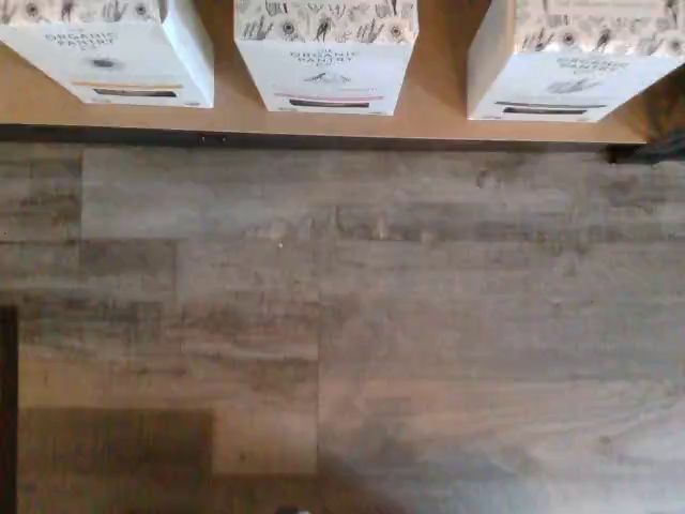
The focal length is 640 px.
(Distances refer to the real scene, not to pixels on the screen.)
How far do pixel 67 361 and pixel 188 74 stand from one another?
33.2 centimetres

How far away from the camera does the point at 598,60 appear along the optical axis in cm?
44.5

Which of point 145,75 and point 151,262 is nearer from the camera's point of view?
point 145,75

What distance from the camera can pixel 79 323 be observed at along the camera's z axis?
0.669m

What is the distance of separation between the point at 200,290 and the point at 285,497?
22.8 cm

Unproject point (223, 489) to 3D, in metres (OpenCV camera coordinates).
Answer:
(-0.131, 0.225, 0.660)

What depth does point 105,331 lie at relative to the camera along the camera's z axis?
0.668m

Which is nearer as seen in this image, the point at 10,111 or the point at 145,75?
the point at 145,75

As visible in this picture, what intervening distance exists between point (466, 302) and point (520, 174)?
0.485ft

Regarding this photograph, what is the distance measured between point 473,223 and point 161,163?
1.094 ft

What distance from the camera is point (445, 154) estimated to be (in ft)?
2.243

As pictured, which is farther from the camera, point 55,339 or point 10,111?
point 55,339

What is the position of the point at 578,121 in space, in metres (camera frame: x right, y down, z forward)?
(0.210, -0.136, 0.601)

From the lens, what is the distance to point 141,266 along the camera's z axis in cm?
67.2

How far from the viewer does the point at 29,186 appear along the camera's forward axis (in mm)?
672

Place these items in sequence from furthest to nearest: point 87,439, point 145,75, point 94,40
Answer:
point 87,439 > point 145,75 > point 94,40

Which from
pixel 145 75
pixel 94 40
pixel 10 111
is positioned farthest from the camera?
pixel 10 111

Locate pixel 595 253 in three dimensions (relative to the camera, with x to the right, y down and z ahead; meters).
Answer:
(0.256, -0.016, 0.680)

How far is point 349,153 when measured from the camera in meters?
0.683

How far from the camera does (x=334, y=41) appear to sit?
1.411 ft

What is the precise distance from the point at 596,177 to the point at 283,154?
1.088ft

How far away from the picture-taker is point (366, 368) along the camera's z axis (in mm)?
668

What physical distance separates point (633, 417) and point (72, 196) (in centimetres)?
62.4
